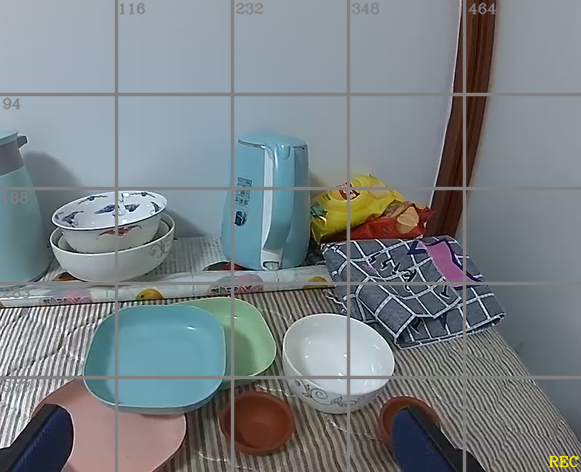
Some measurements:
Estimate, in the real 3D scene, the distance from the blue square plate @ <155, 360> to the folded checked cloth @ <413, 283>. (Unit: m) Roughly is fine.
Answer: About 0.39 meters.
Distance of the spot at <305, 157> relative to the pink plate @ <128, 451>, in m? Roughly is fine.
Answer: About 0.47 meters.
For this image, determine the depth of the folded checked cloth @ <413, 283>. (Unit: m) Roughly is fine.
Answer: About 0.57 meters.
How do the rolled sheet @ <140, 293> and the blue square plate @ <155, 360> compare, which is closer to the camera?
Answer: The blue square plate.
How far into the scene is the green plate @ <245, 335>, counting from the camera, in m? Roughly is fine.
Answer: About 0.47 meters.
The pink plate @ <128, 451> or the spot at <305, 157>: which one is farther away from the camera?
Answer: The spot at <305, 157>.
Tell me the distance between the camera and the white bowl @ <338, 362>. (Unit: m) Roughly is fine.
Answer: About 0.43 meters.
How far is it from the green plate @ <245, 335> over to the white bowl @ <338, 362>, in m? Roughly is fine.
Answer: About 0.12 meters.
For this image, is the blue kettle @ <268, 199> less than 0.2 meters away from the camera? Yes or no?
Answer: No.
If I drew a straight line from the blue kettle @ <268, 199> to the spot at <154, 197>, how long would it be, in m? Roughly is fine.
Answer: About 0.20 meters.
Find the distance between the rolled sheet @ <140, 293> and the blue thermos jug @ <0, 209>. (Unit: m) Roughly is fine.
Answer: About 0.25 meters.
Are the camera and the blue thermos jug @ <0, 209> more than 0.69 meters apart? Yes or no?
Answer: No.
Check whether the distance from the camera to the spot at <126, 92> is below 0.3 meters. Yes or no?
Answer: No.
